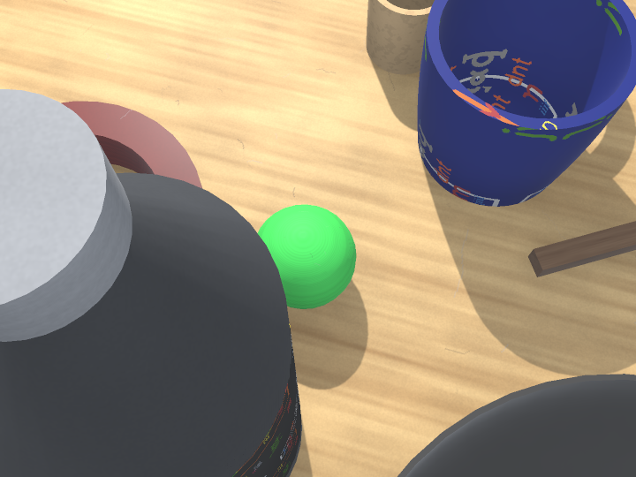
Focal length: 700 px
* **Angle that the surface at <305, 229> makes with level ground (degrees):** 9 deg
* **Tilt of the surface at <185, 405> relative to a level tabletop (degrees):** 60 deg
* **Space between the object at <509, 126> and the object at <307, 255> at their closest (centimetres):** 5 cm
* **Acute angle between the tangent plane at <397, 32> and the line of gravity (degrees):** 1 deg
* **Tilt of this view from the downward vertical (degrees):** 23 deg
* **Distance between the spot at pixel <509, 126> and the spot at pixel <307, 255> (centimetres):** 8 cm
